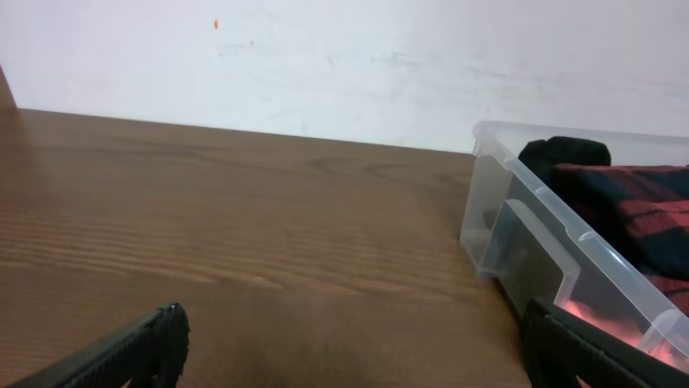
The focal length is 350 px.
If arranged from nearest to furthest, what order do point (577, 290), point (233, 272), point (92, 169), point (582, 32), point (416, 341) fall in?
point (577, 290) → point (416, 341) → point (233, 272) → point (92, 169) → point (582, 32)

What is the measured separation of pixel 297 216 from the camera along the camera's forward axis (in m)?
0.417

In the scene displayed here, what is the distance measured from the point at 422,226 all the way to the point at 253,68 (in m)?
0.356

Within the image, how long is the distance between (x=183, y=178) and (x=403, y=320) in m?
0.334

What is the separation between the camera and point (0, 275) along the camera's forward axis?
0.978 feet

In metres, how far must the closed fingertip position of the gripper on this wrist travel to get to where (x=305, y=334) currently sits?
0.205

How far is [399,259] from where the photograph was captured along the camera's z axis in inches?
14.55

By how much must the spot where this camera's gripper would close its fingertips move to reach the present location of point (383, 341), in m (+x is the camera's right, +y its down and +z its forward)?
(0.031, 0.085, 0.188)

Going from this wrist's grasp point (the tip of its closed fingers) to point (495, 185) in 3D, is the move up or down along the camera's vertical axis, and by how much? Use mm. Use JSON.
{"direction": "up", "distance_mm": 42}

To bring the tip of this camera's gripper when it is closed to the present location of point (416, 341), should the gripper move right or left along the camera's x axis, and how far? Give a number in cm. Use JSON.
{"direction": "right", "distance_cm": 5.8}

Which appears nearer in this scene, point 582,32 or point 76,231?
point 76,231

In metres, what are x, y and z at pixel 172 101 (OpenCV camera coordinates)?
(-0.290, -0.156, 0.579)

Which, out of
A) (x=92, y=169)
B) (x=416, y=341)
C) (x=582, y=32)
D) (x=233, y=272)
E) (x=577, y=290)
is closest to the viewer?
(x=577, y=290)

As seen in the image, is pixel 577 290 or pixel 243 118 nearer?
pixel 577 290

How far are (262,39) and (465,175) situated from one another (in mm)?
375

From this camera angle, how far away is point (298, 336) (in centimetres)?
27.9

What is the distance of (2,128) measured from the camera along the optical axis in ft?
1.723

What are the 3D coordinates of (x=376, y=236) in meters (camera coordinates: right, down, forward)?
(0.034, 0.047, 0.400)

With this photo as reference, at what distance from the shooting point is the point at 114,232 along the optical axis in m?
0.359

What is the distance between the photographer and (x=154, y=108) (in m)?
0.586

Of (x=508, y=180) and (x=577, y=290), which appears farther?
(x=508, y=180)

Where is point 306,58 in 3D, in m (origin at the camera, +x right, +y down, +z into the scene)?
(-0.062, -0.209, 0.533)

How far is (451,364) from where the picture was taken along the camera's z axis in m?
0.272

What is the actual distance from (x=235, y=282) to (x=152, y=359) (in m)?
0.244

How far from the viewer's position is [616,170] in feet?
0.898

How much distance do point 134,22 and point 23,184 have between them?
0.274 m

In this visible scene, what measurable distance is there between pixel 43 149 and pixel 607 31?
32.61 inches
